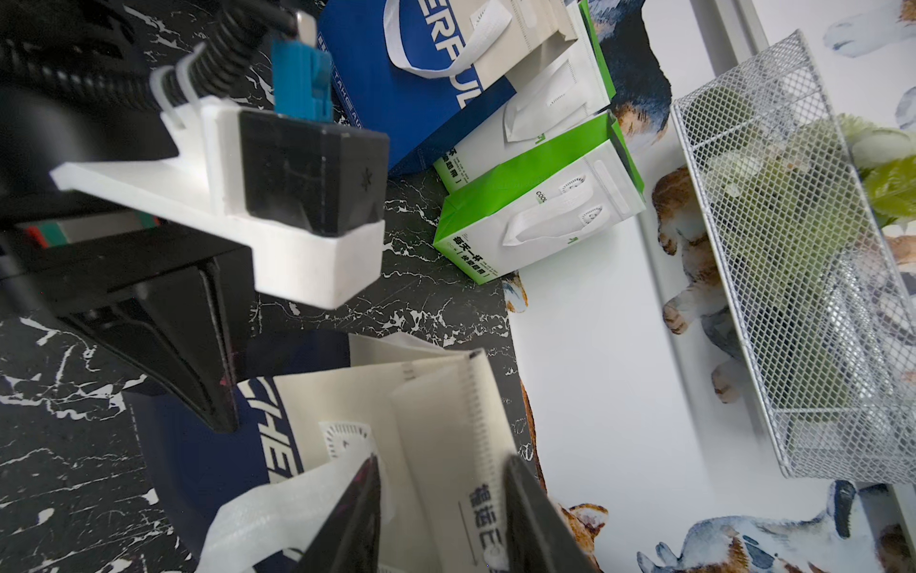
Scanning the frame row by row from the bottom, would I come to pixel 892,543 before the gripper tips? Yes.
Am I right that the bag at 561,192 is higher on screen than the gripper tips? Yes.
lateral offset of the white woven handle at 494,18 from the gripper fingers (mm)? Estimate: 43 mm right.
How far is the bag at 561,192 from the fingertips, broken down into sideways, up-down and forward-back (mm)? 135 mm right, 16 mm up and 326 mm forward to reach the bag at 561,192.
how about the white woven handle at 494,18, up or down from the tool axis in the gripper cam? In the picture, up.
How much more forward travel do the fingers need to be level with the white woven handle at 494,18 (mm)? Something like 310 mm.
